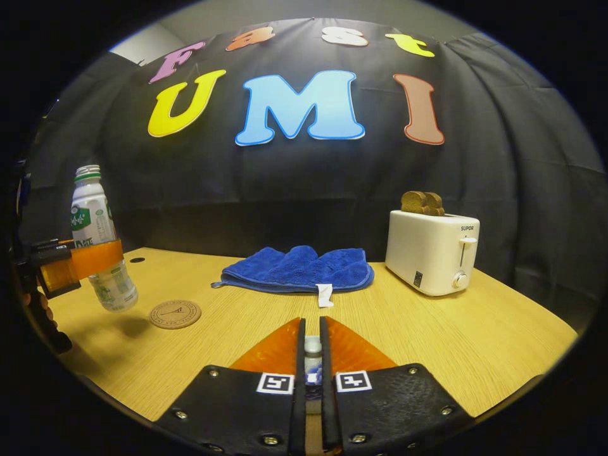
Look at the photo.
Question: Find the depth of the point at [338, 159]. Answer in inches. Reply in plain English.
Answer: 18.0 inches from the camera.

Question: Is there a coaster in this image? (Y/N)
Answer: Y

Question: What is the true 3D distance from the point at [382, 249] to the point at [188, 291]? Answer in inches. Reply in plain English.
Answer: I get 17.4 inches.

